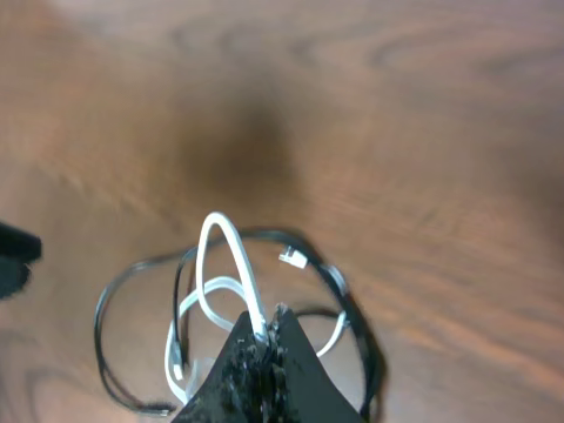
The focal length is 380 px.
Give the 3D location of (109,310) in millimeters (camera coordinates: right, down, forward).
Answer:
(-187, 108, 401)

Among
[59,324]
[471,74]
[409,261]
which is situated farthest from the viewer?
[59,324]

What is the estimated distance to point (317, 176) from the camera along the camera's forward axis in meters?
0.370

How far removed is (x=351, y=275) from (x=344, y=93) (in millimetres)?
187

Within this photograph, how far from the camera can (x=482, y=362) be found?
0.903 feet

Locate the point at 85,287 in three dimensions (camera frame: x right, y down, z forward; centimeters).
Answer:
(-22.7, 8.7, 42.4)

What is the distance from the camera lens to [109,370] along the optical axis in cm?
37.6

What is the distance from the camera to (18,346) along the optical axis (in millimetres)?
430

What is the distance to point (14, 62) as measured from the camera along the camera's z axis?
0.667 m

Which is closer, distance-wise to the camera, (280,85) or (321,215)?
(321,215)

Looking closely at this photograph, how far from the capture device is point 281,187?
1.247ft

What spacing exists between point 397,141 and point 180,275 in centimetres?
24.8

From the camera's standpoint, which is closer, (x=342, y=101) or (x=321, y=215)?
(x=321, y=215)

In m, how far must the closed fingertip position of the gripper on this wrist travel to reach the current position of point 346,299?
0.237

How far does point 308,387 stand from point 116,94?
55.8cm

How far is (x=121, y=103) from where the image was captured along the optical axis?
1.686 ft

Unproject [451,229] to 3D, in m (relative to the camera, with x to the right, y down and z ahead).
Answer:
(0.135, 0.014, 0.313)

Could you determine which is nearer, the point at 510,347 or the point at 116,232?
the point at 510,347

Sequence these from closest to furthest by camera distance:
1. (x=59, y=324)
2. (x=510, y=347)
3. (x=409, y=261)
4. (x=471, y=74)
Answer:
1. (x=510, y=347)
2. (x=409, y=261)
3. (x=471, y=74)
4. (x=59, y=324)

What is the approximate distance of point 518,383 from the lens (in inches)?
10.42

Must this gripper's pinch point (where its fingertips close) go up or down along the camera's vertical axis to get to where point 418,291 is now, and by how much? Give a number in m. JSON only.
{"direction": "down", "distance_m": 0.029}

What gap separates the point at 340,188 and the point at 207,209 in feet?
0.463

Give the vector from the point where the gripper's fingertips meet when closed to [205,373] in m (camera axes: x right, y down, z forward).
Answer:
(-0.064, 0.112, 0.247)

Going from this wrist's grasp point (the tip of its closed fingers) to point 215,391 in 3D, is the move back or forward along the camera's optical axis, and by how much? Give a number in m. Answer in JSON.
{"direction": "back", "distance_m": 0.036}

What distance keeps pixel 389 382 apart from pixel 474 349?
0.065 m

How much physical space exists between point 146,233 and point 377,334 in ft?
0.869

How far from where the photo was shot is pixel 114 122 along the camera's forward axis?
1.656ft
